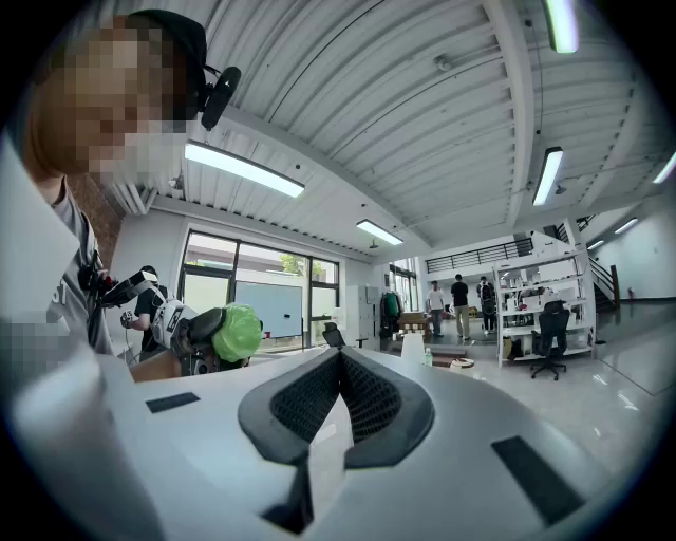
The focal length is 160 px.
The estimated depth of pixel (365, 332) from the camera is 3.69 m.
The estimated depth of pixel (442, 346) from the camera is 3.12 m.
The estimated depth of pixel (264, 220) from the camera is 2.70 m.
The estimated depth of pixel (435, 193) from the camera is 1.97 m.
The estimated depth of pixel (282, 296) from the camera is 2.56 m.
The estimated depth of pixel (467, 179) from the camera is 1.59 m.
The estimated depth of pixel (289, 169) from the camera is 1.61 m.
The straight-line distance between pixel (442, 346) and pixel (282, 296) is 3.63 m.
